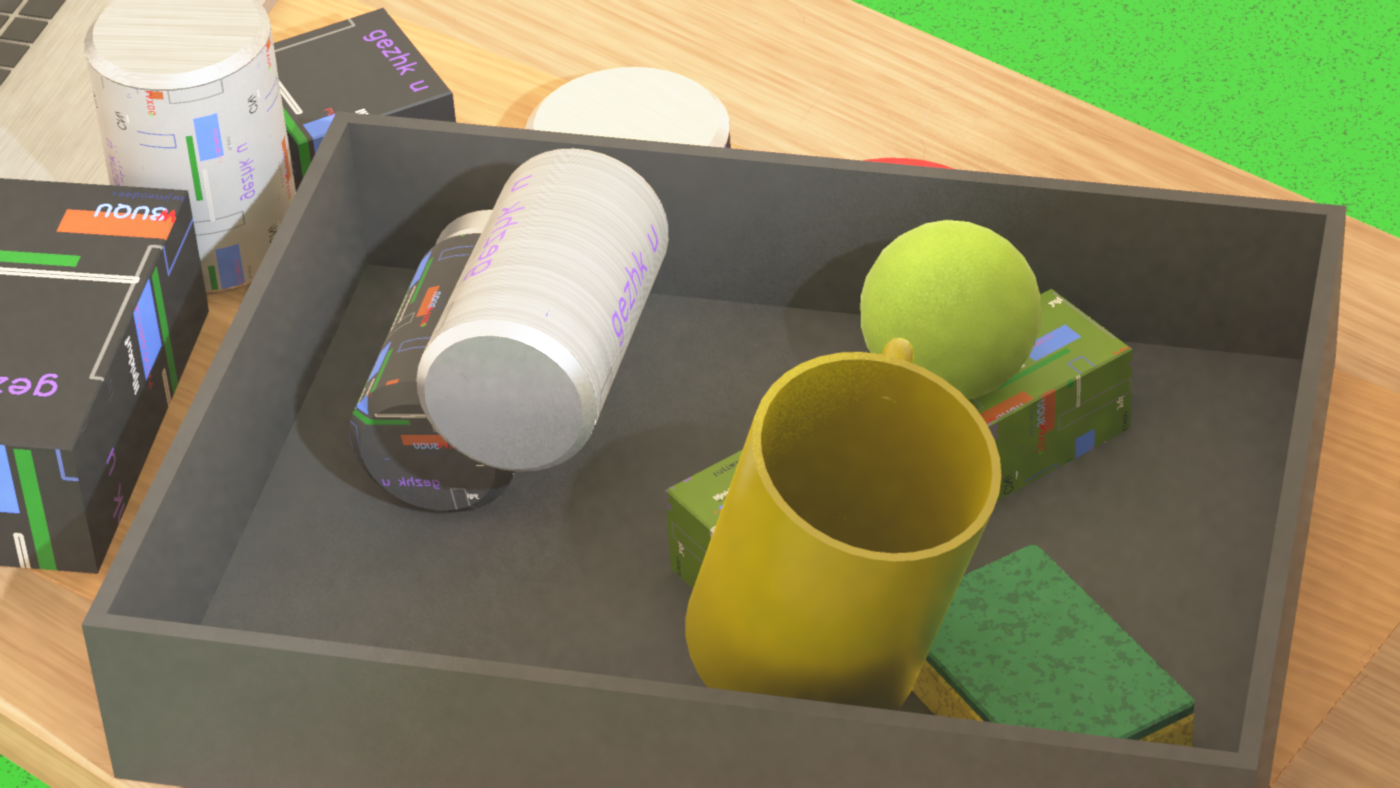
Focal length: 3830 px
[request] what depth is the mug near (x=862, y=489) at
Use metres. Tell me briefly.
[reply] Looks like 1.32 metres.
[request] Could you estimate how far the surface at (x=547, y=442) is from the camera in metres? Tell me briefly.
[reply] Estimated at 1.36 metres.
[request] Guess how far the can near (x=197, y=120) is from the lens. Use metres. Tell me briefly.
[reply] Around 1.50 metres.
[request] Check whether the sponge near (x=1047, y=659) lies at a greater depth than the surface at (x=588, y=2).
[reply] No
[request] Is distance camera to the surface at (x=1076, y=770) smaller than 0.8 metres?
[reply] No
[request] What's the camera's distance to the surface at (x=447, y=266) in metres? Tell me briefly.
[reply] 1.46 metres, roughly.
[request] How far does the mug near (x=862, y=489) sit from the sponge near (x=1047, y=659) in metres? Tell me briefly.
[reply] Close to 0.09 metres.
